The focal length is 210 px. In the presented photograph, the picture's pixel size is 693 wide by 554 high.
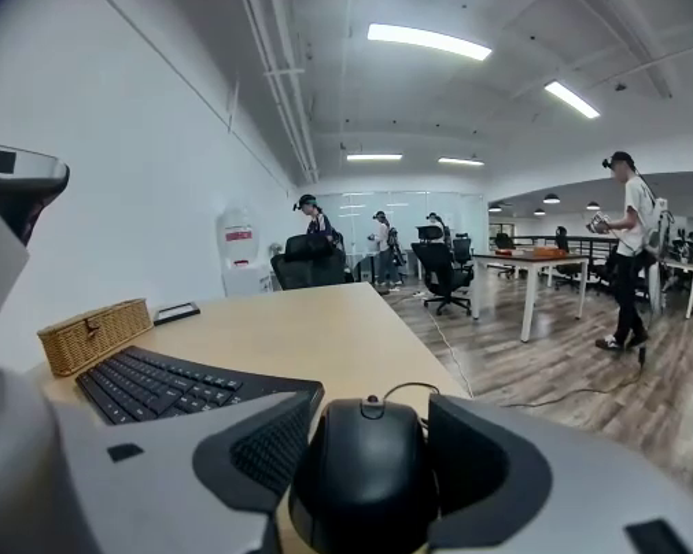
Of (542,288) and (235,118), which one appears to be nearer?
(235,118)

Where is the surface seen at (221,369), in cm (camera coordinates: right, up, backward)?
(-15.6, -11.1, -22.3)

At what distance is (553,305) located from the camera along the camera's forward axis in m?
1.984

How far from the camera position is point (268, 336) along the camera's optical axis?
1.276ft

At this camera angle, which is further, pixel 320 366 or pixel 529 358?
pixel 529 358

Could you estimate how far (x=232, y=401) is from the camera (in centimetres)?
16.6

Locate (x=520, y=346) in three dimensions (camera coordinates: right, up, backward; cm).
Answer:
(145.7, -56.4, -133.2)

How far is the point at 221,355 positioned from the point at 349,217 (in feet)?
16.695

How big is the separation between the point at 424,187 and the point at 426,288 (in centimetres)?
292.8

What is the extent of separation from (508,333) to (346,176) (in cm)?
485.7

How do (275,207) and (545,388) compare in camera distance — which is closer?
(545,388)

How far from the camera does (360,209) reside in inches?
200.23

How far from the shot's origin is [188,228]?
1.125 meters

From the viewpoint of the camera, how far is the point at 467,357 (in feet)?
4.479

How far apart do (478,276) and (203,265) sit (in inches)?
103.47

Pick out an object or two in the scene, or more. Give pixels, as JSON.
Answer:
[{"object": "mouse", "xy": [362, 479]}, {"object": "keyboard", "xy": [158, 386]}]

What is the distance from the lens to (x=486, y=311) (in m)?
2.192

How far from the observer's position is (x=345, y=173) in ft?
16.387
